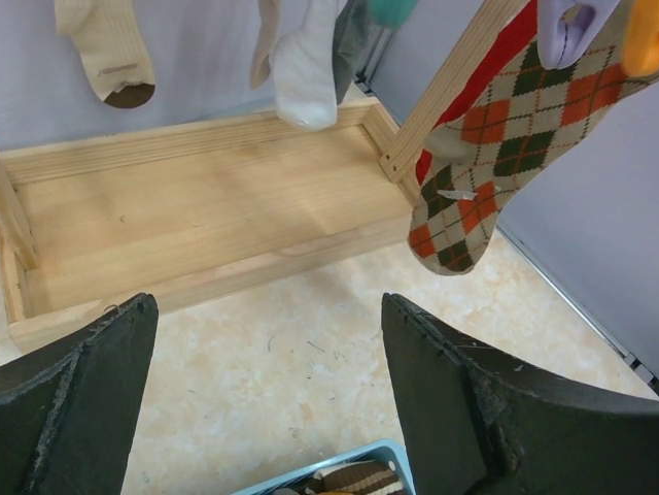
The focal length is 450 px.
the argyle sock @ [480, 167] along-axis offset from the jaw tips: 17.2 centimetres
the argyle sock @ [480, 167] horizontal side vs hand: right
